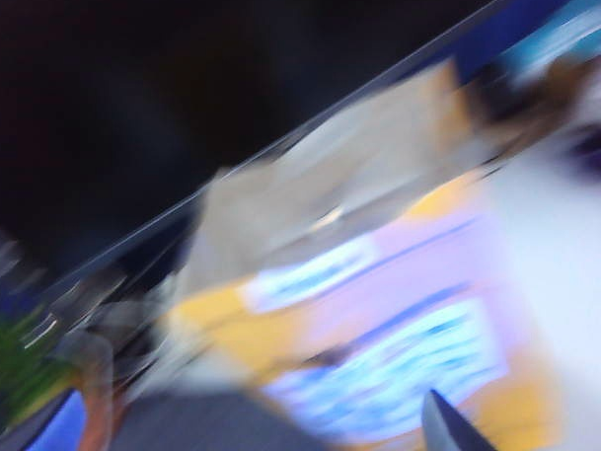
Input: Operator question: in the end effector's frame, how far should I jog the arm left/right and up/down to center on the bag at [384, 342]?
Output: right 0.055 metres, down 0.091 metres
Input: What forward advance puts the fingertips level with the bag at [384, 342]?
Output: about 0.107 metres
